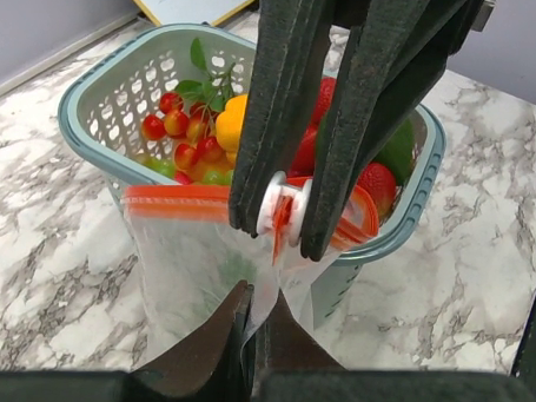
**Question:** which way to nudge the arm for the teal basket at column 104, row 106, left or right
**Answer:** left

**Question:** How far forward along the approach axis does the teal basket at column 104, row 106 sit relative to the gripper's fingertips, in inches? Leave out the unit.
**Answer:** 10.4

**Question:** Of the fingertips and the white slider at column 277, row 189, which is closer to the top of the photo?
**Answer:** the white slider at column 277, row 189

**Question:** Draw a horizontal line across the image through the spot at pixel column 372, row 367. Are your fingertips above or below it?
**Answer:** above

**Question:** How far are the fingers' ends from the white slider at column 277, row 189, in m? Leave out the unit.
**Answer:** 0.055

